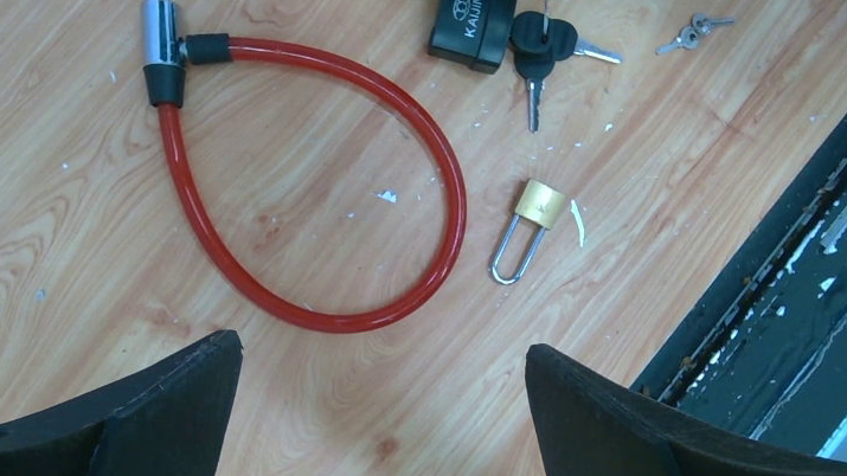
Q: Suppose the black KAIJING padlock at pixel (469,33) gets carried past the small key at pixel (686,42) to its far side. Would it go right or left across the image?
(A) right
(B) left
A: (A)
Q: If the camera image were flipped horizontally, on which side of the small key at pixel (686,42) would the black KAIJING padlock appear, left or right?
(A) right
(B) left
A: (A)
